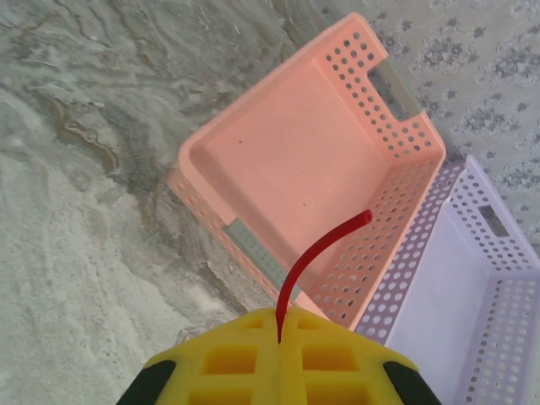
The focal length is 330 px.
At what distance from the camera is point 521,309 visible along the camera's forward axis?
0.499m

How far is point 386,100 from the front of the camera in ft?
1.379

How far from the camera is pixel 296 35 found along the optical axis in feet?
1.424

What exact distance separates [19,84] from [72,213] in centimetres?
10.9

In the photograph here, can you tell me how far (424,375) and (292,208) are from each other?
298 millimetres

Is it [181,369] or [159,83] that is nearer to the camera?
[181,369]

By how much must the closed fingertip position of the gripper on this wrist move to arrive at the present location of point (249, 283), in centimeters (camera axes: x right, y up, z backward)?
(-2.6, -4.6, -23.9)

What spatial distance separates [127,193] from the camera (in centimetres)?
28.6

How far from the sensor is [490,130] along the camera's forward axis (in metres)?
0.472

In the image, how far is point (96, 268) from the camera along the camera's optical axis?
0.264m

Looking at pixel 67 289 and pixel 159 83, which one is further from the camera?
pixel 159 83

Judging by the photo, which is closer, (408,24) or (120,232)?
(120,232)

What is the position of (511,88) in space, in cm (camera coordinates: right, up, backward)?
(30.6, 14.8, -42.1)

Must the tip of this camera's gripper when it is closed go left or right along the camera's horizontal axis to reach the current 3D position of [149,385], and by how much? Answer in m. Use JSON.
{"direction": "left", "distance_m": 0.023}

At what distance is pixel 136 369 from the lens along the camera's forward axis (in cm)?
26.5

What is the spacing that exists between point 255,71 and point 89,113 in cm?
18.9

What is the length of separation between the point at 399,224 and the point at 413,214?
1.9cm

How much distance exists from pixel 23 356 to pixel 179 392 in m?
0.249

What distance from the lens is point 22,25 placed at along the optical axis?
0.267 m

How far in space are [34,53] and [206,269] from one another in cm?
23.1

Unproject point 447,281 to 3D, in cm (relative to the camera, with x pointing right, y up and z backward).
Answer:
(26.8, -12.1, -50.8)

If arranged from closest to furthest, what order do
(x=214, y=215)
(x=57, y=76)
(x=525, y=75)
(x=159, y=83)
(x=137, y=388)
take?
(x=137, y=388)
(x=214, y=215)
(x=57, y=76)
(x=159, y=83)
(x=525, y=75)

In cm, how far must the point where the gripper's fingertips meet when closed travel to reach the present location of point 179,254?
22.6

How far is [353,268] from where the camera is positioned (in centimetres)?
34.7

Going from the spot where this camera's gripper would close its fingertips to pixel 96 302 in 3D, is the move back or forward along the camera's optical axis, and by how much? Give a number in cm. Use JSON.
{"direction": "forward", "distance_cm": 16.6}

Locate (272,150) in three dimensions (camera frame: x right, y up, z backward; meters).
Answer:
(-0.002, 0.059, -0.373)

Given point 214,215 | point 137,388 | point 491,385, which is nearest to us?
point 137,388
